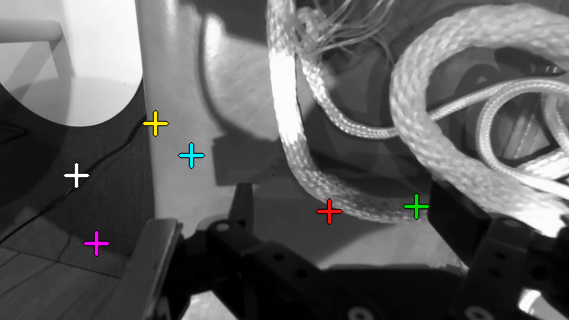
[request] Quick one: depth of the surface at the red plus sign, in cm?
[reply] 21.0 centimetres.
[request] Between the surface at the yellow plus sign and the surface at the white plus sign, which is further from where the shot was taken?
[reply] The surface at the white plus sign.
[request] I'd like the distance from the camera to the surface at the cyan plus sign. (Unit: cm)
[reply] 20.7 centimetres.
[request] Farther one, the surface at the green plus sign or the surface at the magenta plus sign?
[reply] The surface at the magenta plus sign.
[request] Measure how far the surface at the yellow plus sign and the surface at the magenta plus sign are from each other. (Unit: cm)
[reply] 131.3 centimetres.
